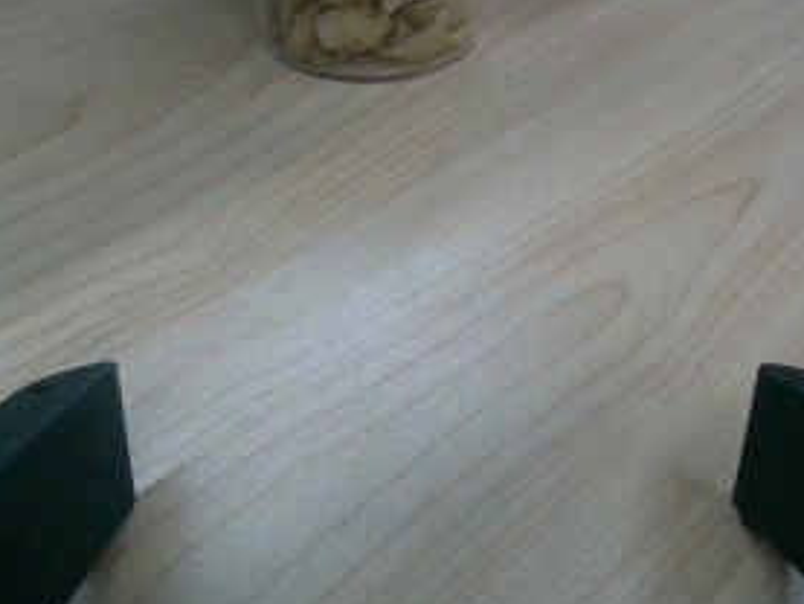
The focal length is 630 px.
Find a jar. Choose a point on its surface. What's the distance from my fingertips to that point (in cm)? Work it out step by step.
Where the fingertips would meet: at (431, 381), depth ≈ 11.4 cm
Jar: at (349, 36), depth ≈ 20.9 cm
Forward = object depth − fingertip depth = 20.9 − 11.4 = 9.5 cm
Right of the fingertips ≈ -1.9 cm
Down from the fingertips ≈ -10.9 cm
Total distance = √(forward² + right² + down²) = √(9.5² + (-1.9)² + (-10.9)²) = 14.6 cm
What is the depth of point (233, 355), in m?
0.151
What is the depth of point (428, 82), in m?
0.222
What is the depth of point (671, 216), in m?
0.182
